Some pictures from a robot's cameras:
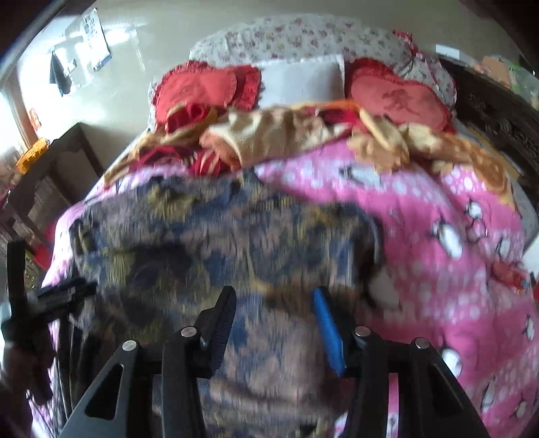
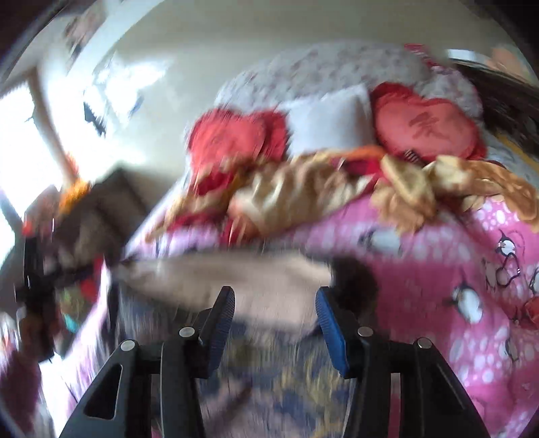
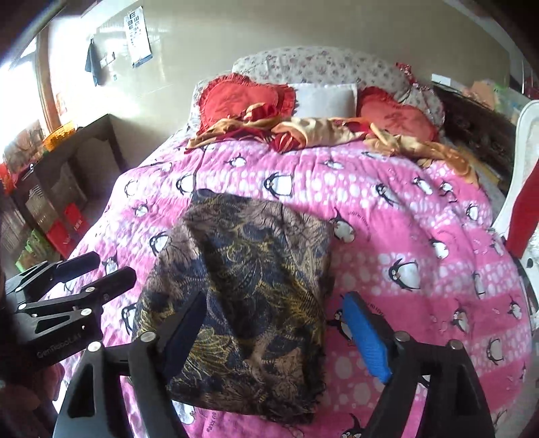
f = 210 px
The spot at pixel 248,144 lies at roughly 43.8 cm from the camera.
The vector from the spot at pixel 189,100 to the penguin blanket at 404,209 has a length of 141.2 cm.
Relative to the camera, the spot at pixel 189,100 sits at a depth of 108.7 cm.
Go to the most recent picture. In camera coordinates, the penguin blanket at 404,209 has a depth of 29.2 cm.
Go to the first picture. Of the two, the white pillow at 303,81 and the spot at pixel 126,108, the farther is the spot at pixel 126,108.
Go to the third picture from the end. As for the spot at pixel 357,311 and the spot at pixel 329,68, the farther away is the spot at pixel 329,68.
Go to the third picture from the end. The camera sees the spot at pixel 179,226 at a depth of 19.9 cm.
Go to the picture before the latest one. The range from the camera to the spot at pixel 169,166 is 131.1 cm.
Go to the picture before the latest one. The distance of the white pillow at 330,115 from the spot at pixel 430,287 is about 56.5 cm.
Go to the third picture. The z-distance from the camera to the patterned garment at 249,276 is 21.7 cm.
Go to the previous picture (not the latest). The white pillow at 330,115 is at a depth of 53.2 cm.
